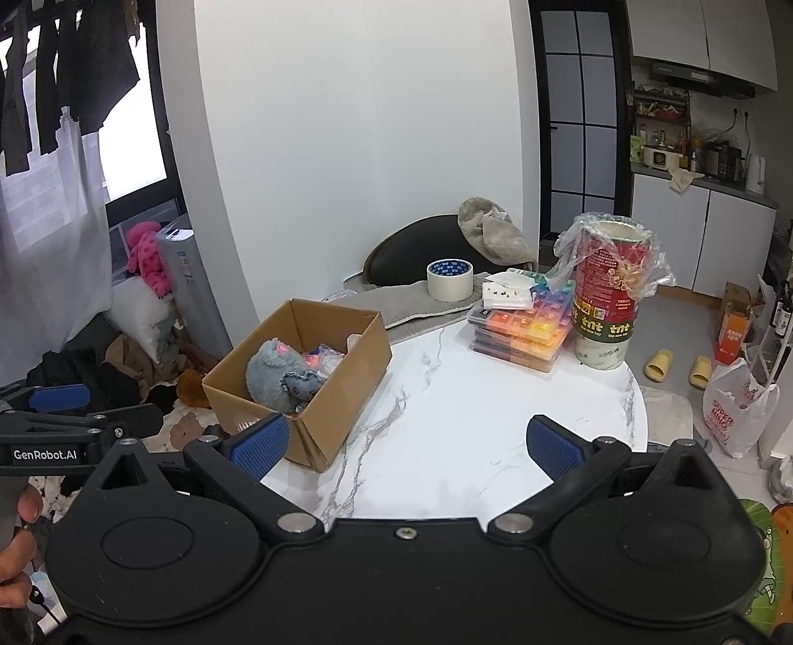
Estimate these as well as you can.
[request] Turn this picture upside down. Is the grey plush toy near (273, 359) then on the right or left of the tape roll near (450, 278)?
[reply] right
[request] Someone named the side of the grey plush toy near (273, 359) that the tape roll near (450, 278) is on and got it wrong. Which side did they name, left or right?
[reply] left
